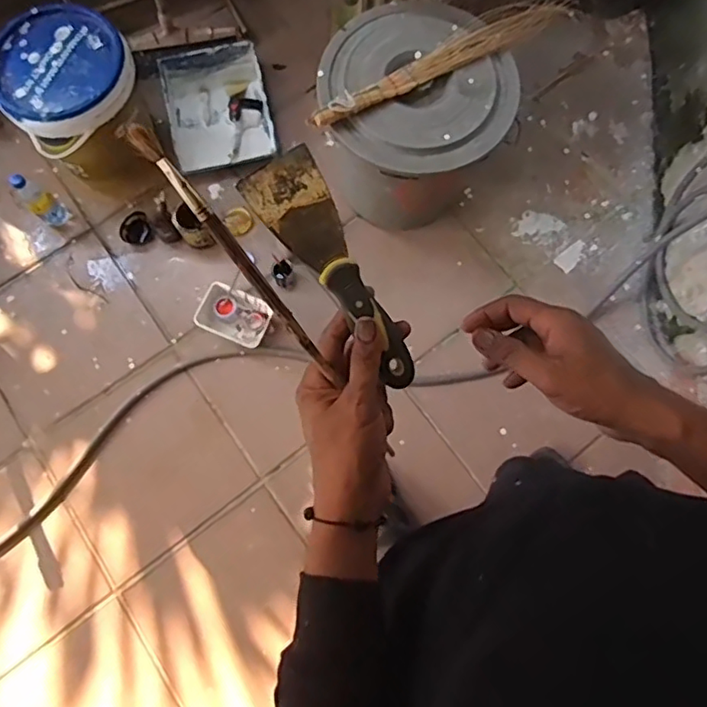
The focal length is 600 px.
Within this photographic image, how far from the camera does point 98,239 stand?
4.847 ft

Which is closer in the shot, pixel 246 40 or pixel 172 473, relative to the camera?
pixel 172 473

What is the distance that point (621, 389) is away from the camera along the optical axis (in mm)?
432

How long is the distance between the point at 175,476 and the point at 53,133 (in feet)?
2.704

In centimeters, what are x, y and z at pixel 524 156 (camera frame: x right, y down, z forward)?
(45.0, -52.6, 154.4)

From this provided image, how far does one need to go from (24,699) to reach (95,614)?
197mm

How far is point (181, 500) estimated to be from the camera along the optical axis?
1392mm

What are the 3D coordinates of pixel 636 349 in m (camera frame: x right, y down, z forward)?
(0.677, -0.020, 1.470)

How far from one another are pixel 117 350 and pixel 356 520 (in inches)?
46.17

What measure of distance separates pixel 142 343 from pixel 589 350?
1211 mm

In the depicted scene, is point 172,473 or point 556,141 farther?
point 556,141

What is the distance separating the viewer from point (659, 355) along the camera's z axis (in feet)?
4.703

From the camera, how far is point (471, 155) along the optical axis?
3.805 ft

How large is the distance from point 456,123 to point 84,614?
1309mm

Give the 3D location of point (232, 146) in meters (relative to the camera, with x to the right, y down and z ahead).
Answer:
(-0.318, -0.546, 1.495)

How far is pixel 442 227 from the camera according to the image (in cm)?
151.5

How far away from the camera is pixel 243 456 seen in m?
1.416

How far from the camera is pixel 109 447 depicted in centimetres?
139.3

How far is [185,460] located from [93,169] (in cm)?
75.3

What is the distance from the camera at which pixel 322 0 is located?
5.091ft
